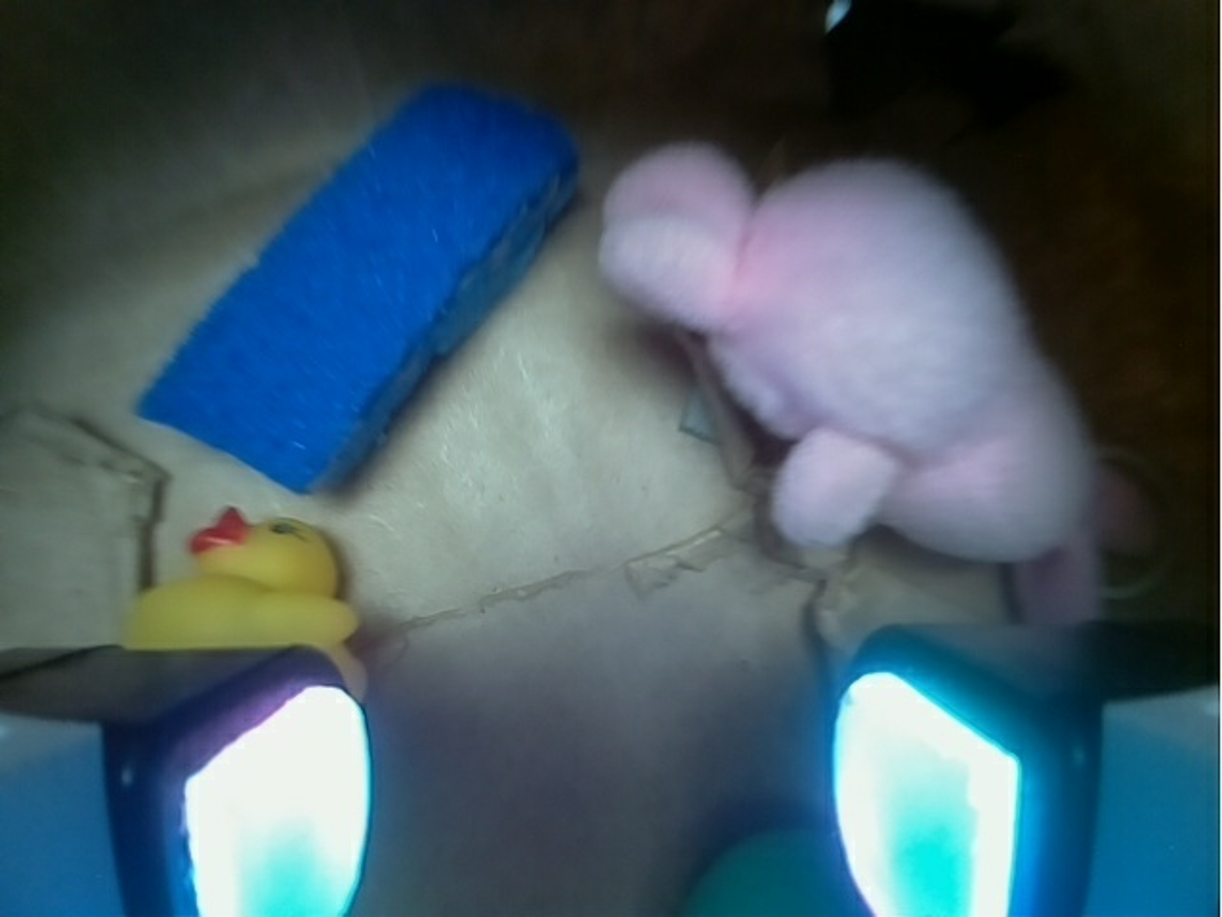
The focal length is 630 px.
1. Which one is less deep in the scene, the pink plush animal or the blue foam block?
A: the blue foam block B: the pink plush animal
B
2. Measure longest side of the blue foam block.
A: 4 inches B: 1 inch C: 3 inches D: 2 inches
C
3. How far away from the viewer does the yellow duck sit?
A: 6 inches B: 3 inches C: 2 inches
B
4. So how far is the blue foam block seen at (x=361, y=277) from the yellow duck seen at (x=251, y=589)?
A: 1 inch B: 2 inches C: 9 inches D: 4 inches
B
